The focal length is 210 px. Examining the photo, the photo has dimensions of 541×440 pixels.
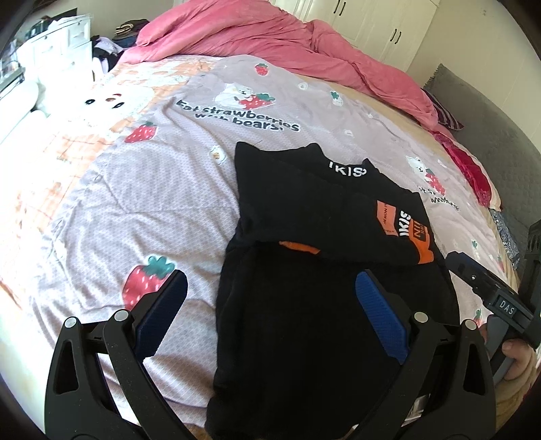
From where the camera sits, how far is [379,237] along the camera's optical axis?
0.28m

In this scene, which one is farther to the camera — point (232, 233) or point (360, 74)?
point (360, 74)

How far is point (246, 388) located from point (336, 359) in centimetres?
9.3

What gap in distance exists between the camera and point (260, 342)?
16.1cm

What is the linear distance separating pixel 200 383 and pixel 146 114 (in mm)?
433

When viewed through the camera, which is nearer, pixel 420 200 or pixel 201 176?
pixel 201 176

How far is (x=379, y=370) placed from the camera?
0.532ft

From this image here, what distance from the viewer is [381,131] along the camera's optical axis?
568 mm

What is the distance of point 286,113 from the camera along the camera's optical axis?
43.4 centimetres

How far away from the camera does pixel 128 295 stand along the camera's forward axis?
15.6 cm

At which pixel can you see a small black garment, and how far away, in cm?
(325, 237), 24.3 cm

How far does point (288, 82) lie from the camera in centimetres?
57.2

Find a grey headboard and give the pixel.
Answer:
[500, 142]

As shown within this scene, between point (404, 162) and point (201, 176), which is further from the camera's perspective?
point (404, 162)

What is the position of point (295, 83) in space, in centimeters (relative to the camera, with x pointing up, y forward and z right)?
(43.6, 58.3, 8.4)

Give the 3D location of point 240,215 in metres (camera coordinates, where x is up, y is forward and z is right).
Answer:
(0.001, 0.247, -0.035)

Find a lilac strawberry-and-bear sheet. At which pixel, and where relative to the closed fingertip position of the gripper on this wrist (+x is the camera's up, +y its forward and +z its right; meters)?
[152, 190], offset (0.068, 0.110, -0.153)

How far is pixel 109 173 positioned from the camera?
232 mm

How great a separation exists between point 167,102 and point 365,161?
0.42 meters

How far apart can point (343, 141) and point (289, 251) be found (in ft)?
1.09
